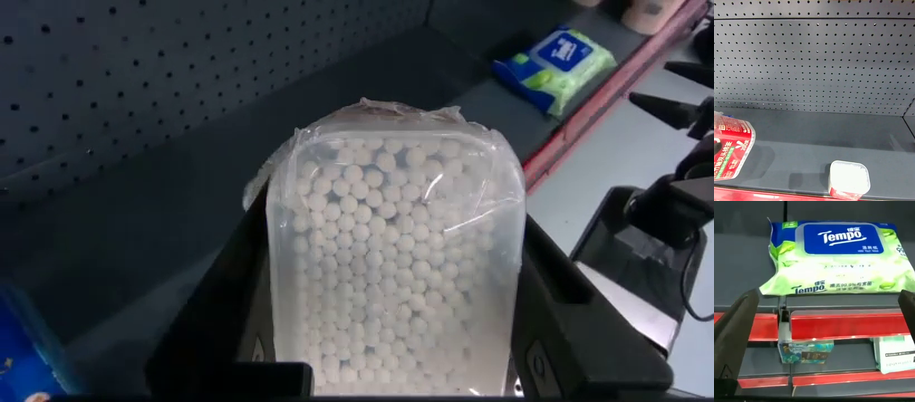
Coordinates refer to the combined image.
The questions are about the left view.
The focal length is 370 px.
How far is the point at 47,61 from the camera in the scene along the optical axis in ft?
0.95

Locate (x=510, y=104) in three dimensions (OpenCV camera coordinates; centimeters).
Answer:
(24.4, -16.0, 57.3)

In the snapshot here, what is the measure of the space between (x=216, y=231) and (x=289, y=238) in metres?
0.32

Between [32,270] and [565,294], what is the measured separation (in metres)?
0.43

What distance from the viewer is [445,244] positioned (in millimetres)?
94

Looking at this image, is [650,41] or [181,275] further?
[650,41]

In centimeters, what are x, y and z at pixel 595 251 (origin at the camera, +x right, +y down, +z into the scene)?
(35.1, 6.7, 52.8)

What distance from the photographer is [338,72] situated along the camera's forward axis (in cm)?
54.4

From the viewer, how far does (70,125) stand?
1.093 ft

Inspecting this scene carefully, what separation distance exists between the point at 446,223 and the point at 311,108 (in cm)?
43.9

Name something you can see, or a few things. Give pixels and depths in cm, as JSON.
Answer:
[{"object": "tub", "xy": [397, 257], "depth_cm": 9.5}]

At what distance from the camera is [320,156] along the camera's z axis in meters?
0.09

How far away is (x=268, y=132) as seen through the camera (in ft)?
1.53

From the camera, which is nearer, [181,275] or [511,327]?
[511,327]

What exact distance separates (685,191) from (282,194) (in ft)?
1.92

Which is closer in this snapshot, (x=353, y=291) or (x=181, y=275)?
(x=353, y=291)

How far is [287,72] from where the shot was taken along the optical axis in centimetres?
47.9

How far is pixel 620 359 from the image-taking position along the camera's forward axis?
71mm
